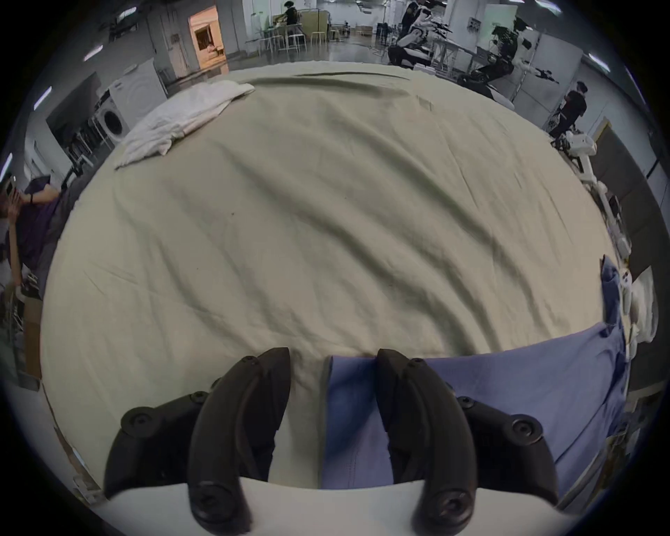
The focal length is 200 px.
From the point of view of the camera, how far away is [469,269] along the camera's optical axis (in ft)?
0.38

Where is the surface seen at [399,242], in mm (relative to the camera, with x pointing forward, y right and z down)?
(123, 41, -17)

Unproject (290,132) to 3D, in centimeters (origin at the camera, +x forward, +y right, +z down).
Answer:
(17.1, -4.7, -14.2)

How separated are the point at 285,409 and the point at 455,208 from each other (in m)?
0.18

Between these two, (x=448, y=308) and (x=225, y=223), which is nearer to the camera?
(x=448, y=308)

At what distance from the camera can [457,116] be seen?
219 millimetres

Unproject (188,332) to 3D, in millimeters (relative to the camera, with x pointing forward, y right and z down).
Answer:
(101, -95, 41)

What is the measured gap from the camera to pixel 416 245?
123 millimetres

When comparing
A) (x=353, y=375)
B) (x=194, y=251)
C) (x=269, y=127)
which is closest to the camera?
(x=353, y=375)

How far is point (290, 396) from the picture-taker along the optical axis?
0.09 meters

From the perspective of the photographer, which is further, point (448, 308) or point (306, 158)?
point (306, 158)

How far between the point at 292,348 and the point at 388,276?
6.9 cm

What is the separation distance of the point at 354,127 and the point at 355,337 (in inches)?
7.88

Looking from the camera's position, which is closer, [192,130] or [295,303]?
[295,303]

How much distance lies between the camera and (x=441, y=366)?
0.10 m

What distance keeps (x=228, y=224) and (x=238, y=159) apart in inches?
3.08

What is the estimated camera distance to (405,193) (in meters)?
0.14

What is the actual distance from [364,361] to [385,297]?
3.8cm

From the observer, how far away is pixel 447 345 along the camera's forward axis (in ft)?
0.33

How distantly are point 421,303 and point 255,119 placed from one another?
268mm

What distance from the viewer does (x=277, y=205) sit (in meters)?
0.13

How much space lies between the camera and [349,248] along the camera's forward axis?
0.12 m

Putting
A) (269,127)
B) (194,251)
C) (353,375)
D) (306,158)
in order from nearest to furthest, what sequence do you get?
(353,375), (194,251), (306,158), (269,127)
